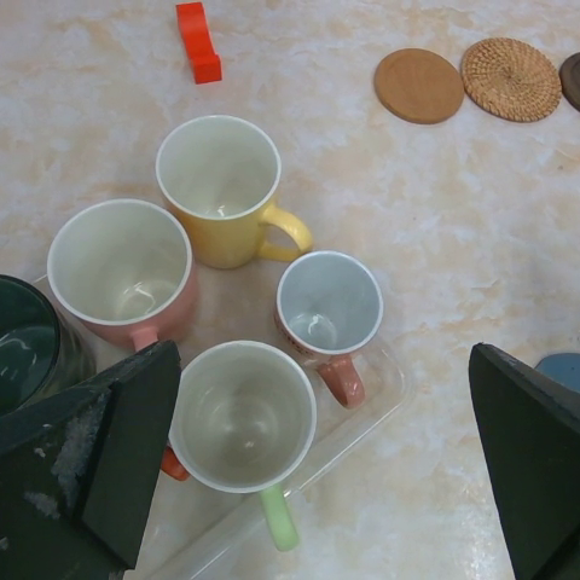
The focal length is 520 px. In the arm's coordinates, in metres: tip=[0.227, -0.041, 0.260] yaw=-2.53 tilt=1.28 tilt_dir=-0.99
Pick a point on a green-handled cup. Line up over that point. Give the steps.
Green-handled cup: pixel (241, 413)
Where the gripper would land: (281, 445)
Error right in the image: about -0.028 m
Error up in the image: about 0.026 m
Image right, in the arm's axes = (cos(yaw), sin(yaw)) = (cos(-2.53), sin(-2.53)) = (-0.819, -0.574)
Image up, in the arm's axes = (-sin(yaw), cos(yaw)) = (0.574, -0.819)
Move = error right * image right + error up * image up = -0.028 * (-0.819, -0.574) + 0.026 * (0.574, -0.819) = (0.038, -0.005) m
Goal = tip + move = (0.227, -0.041) + (0.038, -0.005) = (0.265, -0.046) m
Distance to move = sqrt(0.038^2 + (-0.005)^2) = 0.038 m
Lined up before the move (within 0.02 m)? 0.038 >= 0.02, so no
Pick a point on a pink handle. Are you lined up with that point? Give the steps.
Pink handle: pixel (344, 381)
Where the gripper would land: (281, 445)
Error right in the image: about 0.037 m
Error up in the image: about 0.036 m
Image right, in the arm's axes = (cos(yaw), sin(yaw)) = (cos(-2.53), sin(-2.53)) = (-0.819, -0.574)
Image up, in the arm's axes = (-sin(yaw), cos(yaw)) = (0.574, -0.819)
Move = error right * image right + error up * image up = 0.037 * (-0.819, -0.574) + 0.036 * (0.574, -0.819) = (-0.010, -0.051) m
Goal = tip + move = (0.227, -0.041) + (-0.010, -0.051) = (0.217, -0.092) m
Distance to move = sqrt((-0.010)^2 + (-0.051)^2) = 0.052 m
Lined up (within 0.02 m)? 0.052 >= 0.02, so no
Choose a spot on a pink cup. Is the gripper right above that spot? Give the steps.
Pink cup: pixel (122, 268)
Where the gripper would land: (281, 445)
Error right in the image: about -0.119 m
Error up in the image: about 0.120 m
Image right, in the arm's axes = (cos(yaw), sin(yaw)) = (cos(-2.53), sin(-2.53)) = (-0.819, -0.574)
Image up, in the arm's axes = (-sin(yaw), cos(yaw)) = (0.574, -0.819)
Move = error right * image right + error up * image up = -0.119 * (-0.819, -0.574) + 0.120 * (0.574, -0.819) = (0.166, -0.030) m
Goal = tip + move = (0.227, -0.041) + (0.166, -0.030) = (0.393, -0.071) m
Distance to move = sqrt(0.166^2 + (-0.030)^2) = 0.169 m
Lined up (within 0.02 m)? 0.169 >= 0.02, so no
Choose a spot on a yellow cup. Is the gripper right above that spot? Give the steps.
Yellow cup: pixel (219, 187)
Where the gripper would land: (281, 445)
Error right in the image: about -0.056 m
Error up in the image: about 0.194 m
Image right, in the arm's axes = (cos(yaw), sin(yaw)) = (cos(-2.53), sin(-2.53)) = (-0.819, -0.574)
Image up, in the arm's axes = (-sin(yaw), cos(yaw)) = (0.574, -0.819)
Move = error right * image right + error up * image up = -0.056 * (-0.819, -0.574) + 0.194 * (0.574, -0.819) = (0.157, -0.127) m
Goal = tip + move = (0.227, -0.041) + (0.157, -0.127) = (0.384, -0.168) m
Distance to move = sqrt(0.157^2 + (-0.127)^2) = 0.202 m
Lined up (within 0.02 m)? 0.202 >= 0.02, so no
